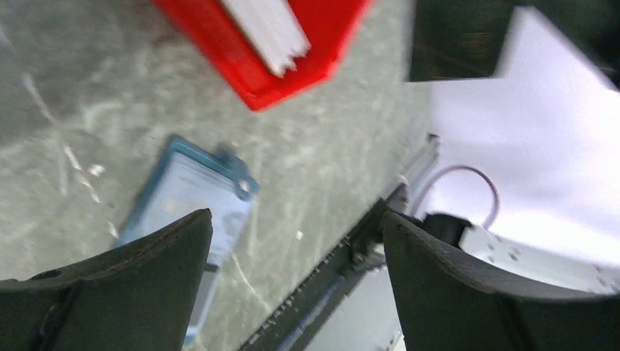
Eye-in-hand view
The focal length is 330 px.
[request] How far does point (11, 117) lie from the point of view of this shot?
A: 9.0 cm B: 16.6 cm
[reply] B
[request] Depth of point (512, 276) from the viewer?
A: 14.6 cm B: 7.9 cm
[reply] B
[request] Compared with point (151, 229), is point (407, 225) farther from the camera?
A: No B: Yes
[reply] A
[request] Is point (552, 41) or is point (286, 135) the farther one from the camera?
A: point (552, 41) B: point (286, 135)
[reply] A
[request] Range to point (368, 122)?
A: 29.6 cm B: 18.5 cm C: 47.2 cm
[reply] C
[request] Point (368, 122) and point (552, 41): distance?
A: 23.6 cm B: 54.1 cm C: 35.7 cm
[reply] C
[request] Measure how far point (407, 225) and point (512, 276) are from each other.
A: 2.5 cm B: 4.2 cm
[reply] B
